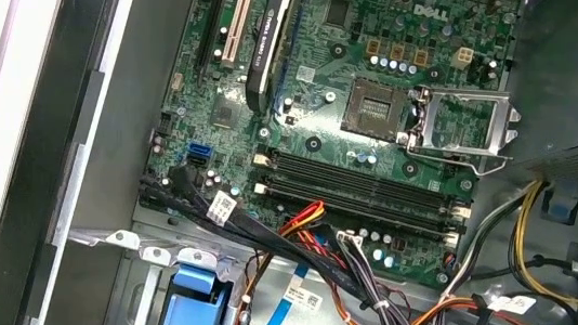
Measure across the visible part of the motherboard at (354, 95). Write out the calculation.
Real span ≈ 24.8 cm
Edge pixels: (180, 46), (505, 139)
Apparent span = sqrt((505 - 180)^2 + (139 - 46)^2) = 338 px
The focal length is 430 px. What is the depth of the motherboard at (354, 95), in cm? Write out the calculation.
Distance = focal length * real span / apparent span = 430 * 24.8 / 338 = 31.6 cm
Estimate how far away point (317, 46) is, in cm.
33.2
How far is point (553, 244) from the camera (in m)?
0.326
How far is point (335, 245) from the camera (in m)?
0.278
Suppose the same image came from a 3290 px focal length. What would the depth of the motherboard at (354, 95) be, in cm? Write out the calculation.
Distance = focal length * real span / apparent span = 3290 * 24.8 / 338 = 241.4 cm
